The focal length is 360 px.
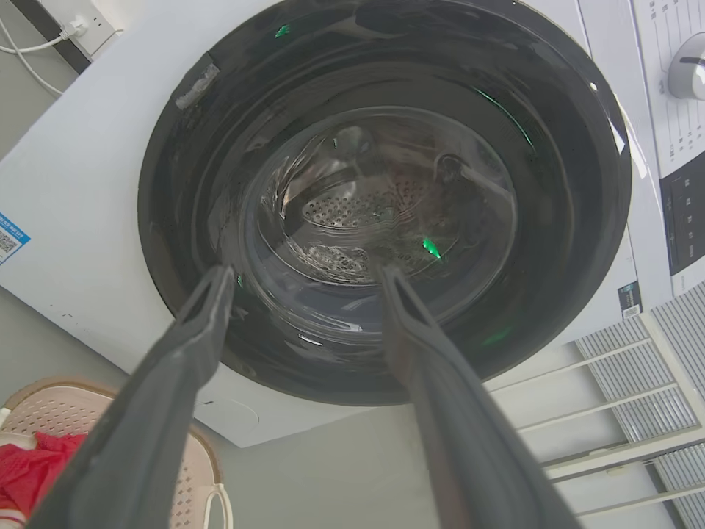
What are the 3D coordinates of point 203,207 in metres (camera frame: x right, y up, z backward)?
(-0.153, 0.058, -0.353)

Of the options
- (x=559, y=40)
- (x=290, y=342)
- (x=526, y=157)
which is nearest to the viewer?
(x=559, y=40)

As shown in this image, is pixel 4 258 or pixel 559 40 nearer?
pixel 559 40

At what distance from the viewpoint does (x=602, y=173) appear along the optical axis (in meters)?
0.358

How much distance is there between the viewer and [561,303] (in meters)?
0.444

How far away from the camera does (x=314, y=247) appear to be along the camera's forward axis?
474 millimetres

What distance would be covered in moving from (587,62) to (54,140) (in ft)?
1.644

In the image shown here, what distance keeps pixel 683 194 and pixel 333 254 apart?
0.423 meters

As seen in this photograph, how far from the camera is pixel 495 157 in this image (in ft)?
1.192

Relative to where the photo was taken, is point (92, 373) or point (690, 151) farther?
point (92, 373)

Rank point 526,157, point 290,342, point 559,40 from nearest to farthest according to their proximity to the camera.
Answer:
point 559,40, point 526,157, point 290,342

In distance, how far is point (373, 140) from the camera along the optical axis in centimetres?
37.0

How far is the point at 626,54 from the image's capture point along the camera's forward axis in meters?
0.348

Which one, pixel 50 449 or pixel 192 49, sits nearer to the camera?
pixel 192 49

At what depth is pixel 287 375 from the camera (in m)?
0.499

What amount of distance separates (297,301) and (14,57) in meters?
0.794

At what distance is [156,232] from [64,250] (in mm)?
163

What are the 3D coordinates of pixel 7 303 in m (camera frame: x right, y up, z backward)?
(-0.492, -0.057, -0.451)

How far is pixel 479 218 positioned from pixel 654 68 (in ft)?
0.699

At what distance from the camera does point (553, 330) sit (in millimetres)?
462

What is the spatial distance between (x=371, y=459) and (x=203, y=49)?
1.193 metres

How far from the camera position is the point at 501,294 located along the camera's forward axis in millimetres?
455

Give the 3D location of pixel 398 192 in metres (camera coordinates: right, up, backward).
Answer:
(0.053, 0.085, -0.431)
